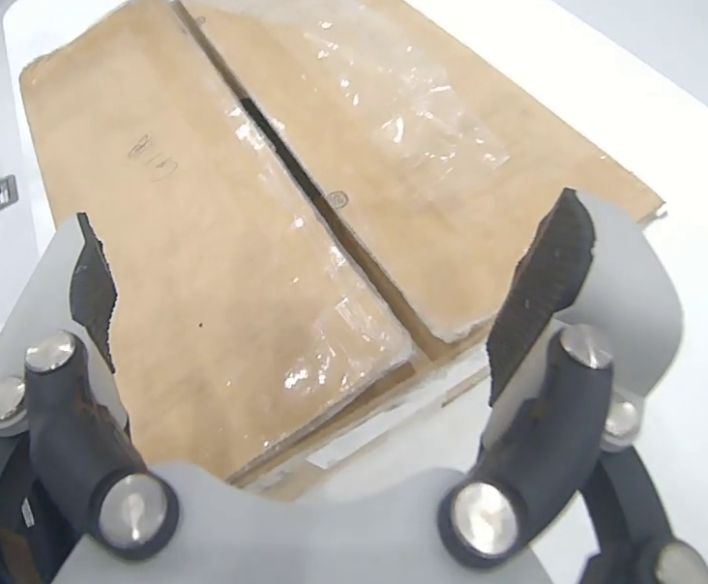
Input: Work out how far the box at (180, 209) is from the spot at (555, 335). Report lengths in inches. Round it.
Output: 8 inches.
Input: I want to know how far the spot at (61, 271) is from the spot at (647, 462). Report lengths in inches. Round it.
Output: 14 inches.
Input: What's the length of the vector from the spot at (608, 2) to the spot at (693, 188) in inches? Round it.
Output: 51 inches.
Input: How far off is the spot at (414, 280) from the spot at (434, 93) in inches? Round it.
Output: 4 inches.
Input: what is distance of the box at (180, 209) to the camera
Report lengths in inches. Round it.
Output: 9 inches.
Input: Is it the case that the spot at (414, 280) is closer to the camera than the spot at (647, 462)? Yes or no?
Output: Yes.
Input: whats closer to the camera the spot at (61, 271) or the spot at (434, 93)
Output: The spot at (61, 271).
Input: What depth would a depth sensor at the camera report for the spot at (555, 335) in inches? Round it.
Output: 3 inches.
